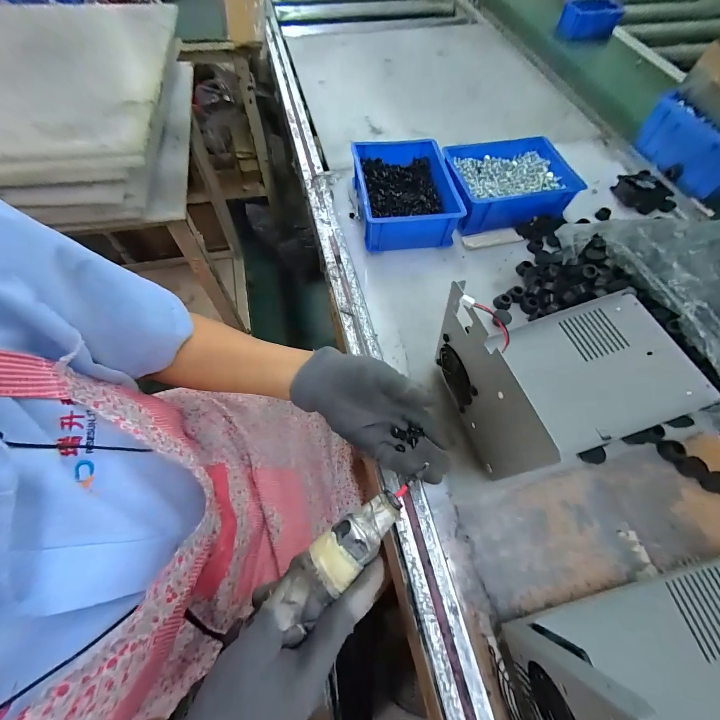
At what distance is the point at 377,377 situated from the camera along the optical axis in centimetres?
30.3

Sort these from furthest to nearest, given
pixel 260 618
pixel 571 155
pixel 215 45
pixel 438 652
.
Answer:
1. pixel 215 45
2. pixel 571 155
3. pixel 438 652
4. pixel 260 618

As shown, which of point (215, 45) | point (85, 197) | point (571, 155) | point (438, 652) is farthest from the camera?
point (215, 45)

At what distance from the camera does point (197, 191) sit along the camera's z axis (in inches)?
47.59

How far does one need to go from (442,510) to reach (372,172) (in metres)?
0.521

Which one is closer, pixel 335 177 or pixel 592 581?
pixel 592 581

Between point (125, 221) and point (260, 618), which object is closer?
point (260, 618)

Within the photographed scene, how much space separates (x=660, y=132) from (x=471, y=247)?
47.5 cm

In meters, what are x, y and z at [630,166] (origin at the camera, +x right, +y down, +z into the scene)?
(0.525, -0.375, 0.617)

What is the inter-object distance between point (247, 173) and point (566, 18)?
1.102 metres

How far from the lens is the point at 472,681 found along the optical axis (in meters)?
0.273

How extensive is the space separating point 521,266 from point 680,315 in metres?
0.196

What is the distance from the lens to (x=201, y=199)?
1241 millimetres

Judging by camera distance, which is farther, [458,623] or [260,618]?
[458,623]

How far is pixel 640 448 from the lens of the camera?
36.8 centimetres

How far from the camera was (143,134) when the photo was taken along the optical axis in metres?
0.498

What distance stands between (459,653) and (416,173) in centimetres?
64.7

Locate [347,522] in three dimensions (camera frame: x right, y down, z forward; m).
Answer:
(-0.010, 0.127, 0.249)

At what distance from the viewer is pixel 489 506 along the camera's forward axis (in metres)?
0.339

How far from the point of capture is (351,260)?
1.621 ft

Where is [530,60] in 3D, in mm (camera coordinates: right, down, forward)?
(441, -776, 824)

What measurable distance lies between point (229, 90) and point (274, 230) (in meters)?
0.557

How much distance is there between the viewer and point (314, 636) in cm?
21.4
